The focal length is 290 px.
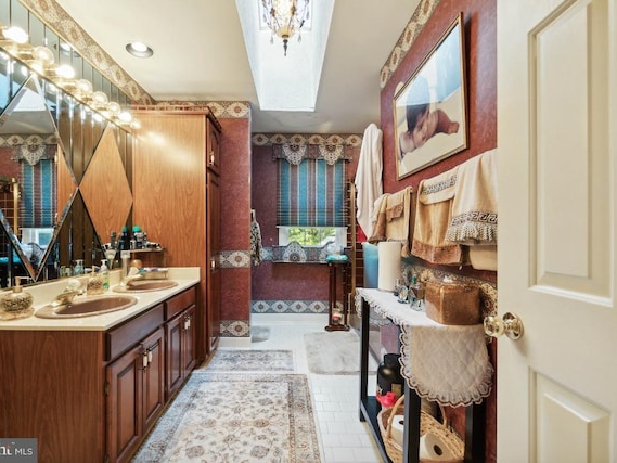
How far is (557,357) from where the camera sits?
1.99 feet

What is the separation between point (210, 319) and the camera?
2.88 m

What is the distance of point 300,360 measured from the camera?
2951 millimetres

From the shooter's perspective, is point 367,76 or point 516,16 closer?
point 516,16

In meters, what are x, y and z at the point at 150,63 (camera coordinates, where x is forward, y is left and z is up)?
(2.46, 1.33, 1.41)

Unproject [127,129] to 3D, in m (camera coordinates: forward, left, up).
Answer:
(2.62, 1.62, 0.91)

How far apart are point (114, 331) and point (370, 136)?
2.37 m

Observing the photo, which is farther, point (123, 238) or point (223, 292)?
point (223, 292)

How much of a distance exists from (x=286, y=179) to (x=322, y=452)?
3.32m

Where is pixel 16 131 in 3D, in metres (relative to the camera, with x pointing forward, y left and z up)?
(1.55, 1.54, 0.53)

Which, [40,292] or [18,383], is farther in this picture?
[40,292]

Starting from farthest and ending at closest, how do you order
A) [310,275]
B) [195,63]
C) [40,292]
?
[310,275] → [195,63] → [40,292]

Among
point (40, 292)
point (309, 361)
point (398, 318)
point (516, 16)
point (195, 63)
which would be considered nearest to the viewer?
point (516, 16)

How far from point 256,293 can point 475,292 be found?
11.5 feet

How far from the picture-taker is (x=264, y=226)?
432 centimetres

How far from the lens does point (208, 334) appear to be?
2.84 metres

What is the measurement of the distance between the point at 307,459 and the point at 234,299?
193 cm

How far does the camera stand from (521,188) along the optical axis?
72cm

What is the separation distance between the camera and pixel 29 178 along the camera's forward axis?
164cm

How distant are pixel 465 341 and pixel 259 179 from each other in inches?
143

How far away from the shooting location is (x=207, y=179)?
9.09 feet

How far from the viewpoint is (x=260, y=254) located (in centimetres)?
367

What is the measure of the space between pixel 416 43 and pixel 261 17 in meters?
1.79
